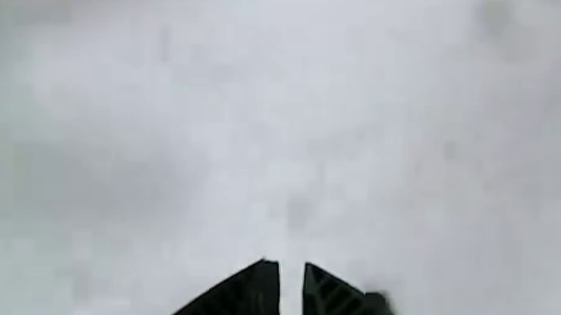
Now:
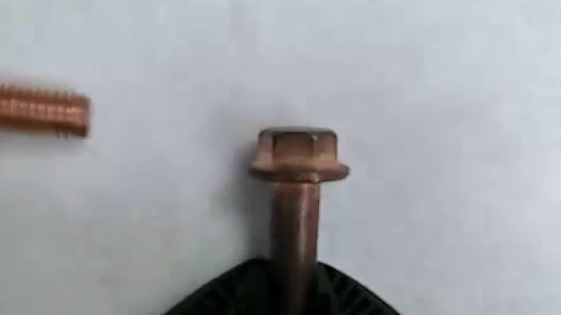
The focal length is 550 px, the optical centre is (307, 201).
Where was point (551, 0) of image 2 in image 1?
out of view
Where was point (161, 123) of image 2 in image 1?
out of view
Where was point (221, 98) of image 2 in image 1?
out of view
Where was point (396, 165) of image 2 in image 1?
out of view
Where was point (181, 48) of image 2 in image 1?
out of view
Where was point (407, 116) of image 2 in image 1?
out of view
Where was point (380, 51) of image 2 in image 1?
out of view
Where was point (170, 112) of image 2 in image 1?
out of view
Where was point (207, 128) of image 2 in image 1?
out of view
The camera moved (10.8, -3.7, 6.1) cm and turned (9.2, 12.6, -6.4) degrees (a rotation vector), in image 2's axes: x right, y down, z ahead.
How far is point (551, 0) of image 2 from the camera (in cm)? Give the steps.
Match in image 1: out of view, so can't triangulate
Depth by eye: about 13.3 cm
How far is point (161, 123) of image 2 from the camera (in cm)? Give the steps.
Match in image 1: out of view, so can't triangulate
Depth by eye: about 12.0 cm
